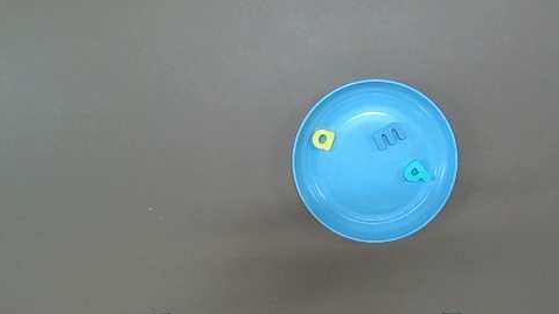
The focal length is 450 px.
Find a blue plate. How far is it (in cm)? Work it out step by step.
Position in the image: (374, 151)
Opposite edges: (317, 219), (433, 102)
Size in pixels = √((433 − 317)² + (219 − 102)²) = 165 px
Physical size ≈ 19.7 cm
Distance = focal length × physical size ÷ size in pixels = 450 × 19.7 ÷ 165 = 53.7 cm
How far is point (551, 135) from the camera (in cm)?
56.0
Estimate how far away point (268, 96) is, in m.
0.557
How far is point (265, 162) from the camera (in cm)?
56.6
